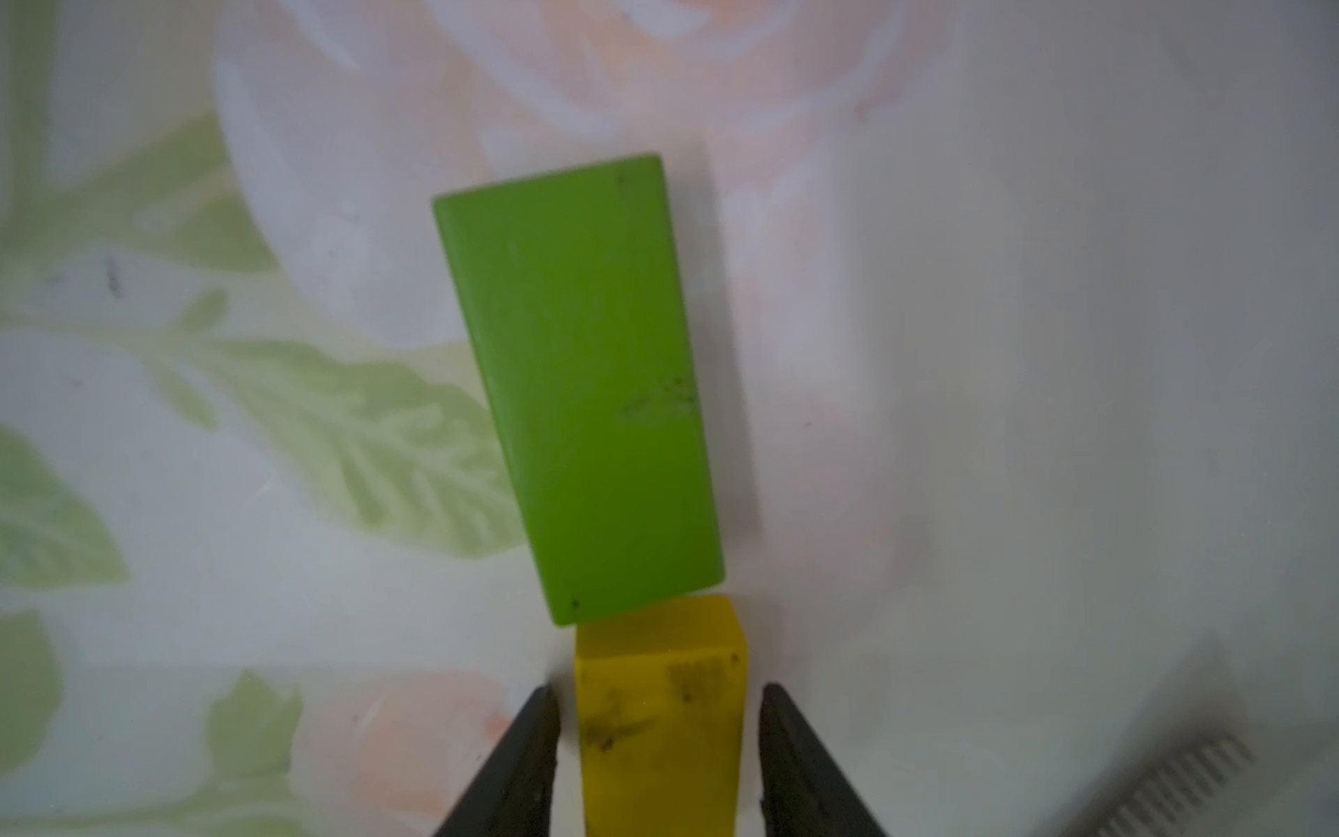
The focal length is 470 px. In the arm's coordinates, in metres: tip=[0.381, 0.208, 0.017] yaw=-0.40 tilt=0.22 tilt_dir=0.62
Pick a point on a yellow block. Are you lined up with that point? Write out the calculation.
Yellow block: at (660, 725)
Where the gripper would land: (660, 704)
Error right in the image ≈ -0.002 m
Error up in the image ≈ 0.004 m
Image right, in the arm's axes = (cos(yaw), sin(yaw)) = (cos(-0.40), sin(-0.40)) = (0.921, -0.389)
Image up, in the arm's axes = (-sin(yaw), cos(yaw)) = (0.389, 0.921)
Move = error right × image right + error up × image up = -0.002 × (0.921, -0.389) + 0.004 × (0.389, 0.921) = (0.000, 0.004) m
Goal = tip + move = (0.381, 0.208) + (0.000, 0.004) = (0.381, 0.212) m
Length of the move = √(0.000² + 0.004²) = 0.004 m
Lined up (within 0.02 m)? 0.004 < 0.02, so yes
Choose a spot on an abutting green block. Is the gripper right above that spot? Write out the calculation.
Abutting green block: at (579, 391)
Where the gripper would land: (660, 704)
Error right in the image ≈ -0.014 m
Error up in the image ≈ 0.061 m
Image right, in the arm's axes = (cos(yaw), sin(yaw)) = (cos(-0.40), sin(-0.40)) = (0.921, -0.389)
Image up, in the arm's axes = (-sin(yaw), cos(yaw)) = (0.389, 0.921)
Move = error right × image right + error up × image up = -0.014 × (0.921, -0.389) + 0.061 × (0.389, 0.921) = (0.011, 0.062) m
Goal = tip + move = (0.381, 0.208) + (0.011, 0.062) = (0.392, 0.270) m
Length of the move = √(0.011² + 0.062²) = 0.063 m
Lined up (within 0.02 m)? 0.063 ≥ 0.02, so no
